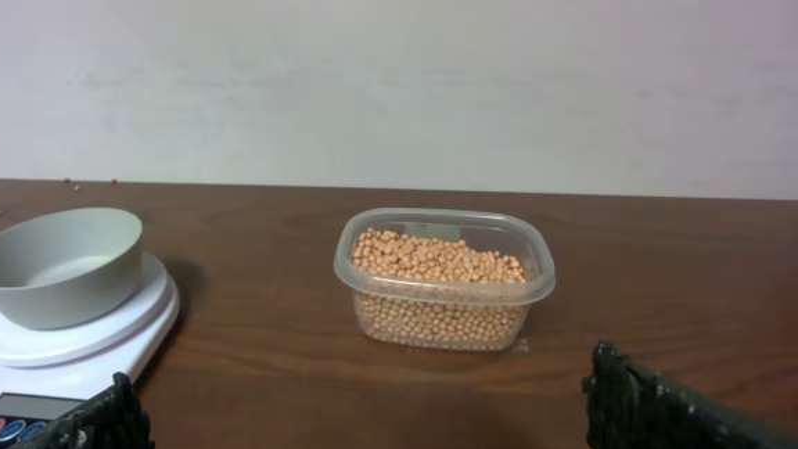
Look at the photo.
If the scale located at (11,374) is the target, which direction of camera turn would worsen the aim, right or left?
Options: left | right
right
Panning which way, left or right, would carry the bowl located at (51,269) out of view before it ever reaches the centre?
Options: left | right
right
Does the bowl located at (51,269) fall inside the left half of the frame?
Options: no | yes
yes
